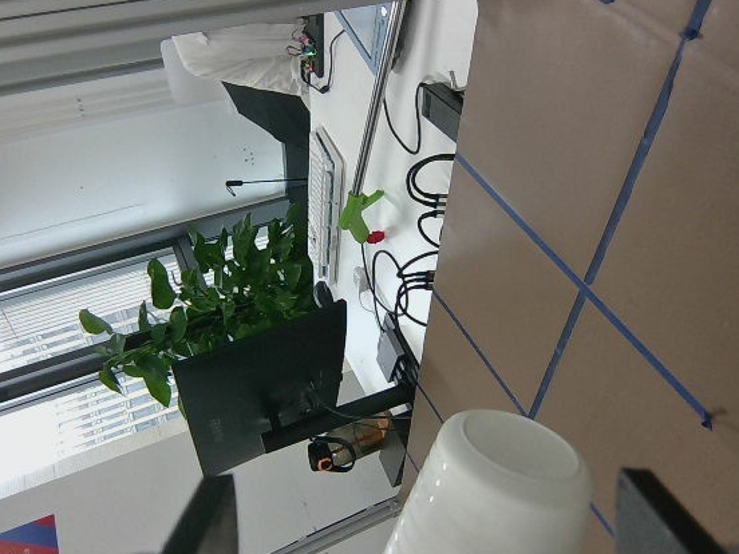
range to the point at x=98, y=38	1.5 feet
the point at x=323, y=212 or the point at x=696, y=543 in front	the point at x=696, y=543
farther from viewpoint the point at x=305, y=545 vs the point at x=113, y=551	the point at x=113, y=551
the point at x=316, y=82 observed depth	4.3 feet
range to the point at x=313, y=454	4.7 feet
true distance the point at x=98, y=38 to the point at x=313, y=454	3.8 feet
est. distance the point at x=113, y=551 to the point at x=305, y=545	4.4 feet
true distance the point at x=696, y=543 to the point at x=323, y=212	4.5 feet
